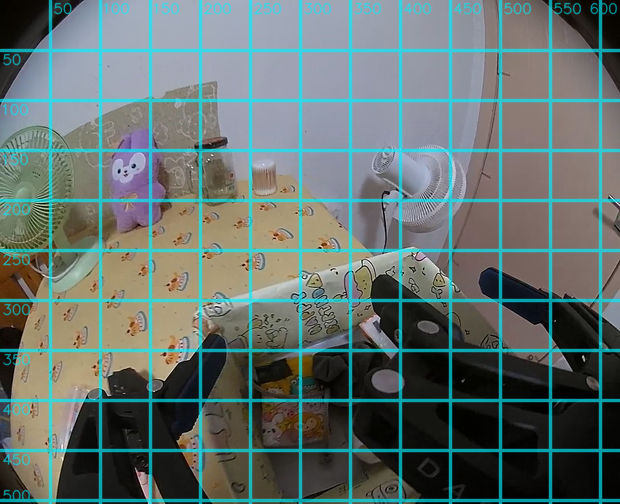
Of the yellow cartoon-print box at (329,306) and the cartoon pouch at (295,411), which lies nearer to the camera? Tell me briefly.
the cartoon pouch

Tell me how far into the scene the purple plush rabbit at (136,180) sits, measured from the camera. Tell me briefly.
Roughly 0.361 m from the viewpoint.

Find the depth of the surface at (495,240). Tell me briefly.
About 0.851 m from the camera.

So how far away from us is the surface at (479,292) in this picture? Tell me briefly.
Close to 1.018 m.

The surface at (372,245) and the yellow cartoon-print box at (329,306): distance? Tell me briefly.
Roughly 0.824 m.

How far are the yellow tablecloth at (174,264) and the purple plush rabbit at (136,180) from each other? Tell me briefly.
It comes to 0.227 m.

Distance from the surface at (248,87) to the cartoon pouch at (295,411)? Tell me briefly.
Around 0.613 m, point to point.

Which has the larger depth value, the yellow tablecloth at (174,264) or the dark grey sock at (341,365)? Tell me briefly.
The yellow tablecloth, it's more distant.

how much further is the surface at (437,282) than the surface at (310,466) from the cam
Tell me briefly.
The gap is 0.038 m.

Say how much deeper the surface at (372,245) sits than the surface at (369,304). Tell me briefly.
Around 0.761 m, I think.

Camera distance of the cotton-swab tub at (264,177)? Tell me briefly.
Close to 0.478 m.

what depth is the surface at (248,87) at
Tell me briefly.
Roughly 0.423 m from the viewpoint.

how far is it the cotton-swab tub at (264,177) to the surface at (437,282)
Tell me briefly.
0.420 m or so.

